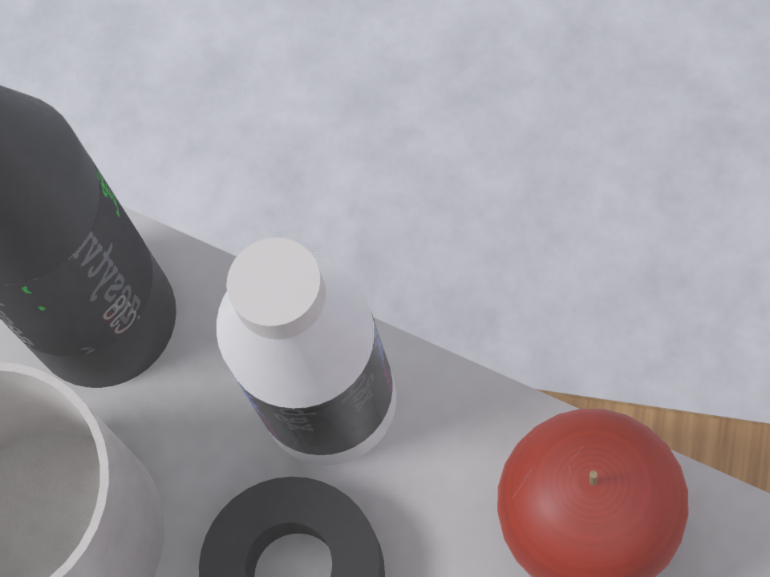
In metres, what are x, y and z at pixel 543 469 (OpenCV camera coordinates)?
(0.054, 0.062, 0.564)

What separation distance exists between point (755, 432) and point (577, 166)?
994 millimetres

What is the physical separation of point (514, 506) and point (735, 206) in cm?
105.1

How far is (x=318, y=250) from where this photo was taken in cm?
159.8

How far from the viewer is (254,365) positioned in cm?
54.5

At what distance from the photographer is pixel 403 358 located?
64.5cm

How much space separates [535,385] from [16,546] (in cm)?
93.8

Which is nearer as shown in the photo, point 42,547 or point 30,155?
point 30,155

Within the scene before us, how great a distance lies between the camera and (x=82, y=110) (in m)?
1.68

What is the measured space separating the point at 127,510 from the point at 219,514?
0.04 metres

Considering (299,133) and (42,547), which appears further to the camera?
(299,133)

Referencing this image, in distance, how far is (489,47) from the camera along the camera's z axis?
1.66 metres

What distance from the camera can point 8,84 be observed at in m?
1.70

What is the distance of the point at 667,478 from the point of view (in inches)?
22.24

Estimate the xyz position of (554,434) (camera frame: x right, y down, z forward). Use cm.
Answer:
(5.9, 5.1, 57.1)

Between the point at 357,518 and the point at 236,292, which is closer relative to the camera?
the point at 236,292

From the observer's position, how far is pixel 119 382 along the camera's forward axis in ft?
2.14
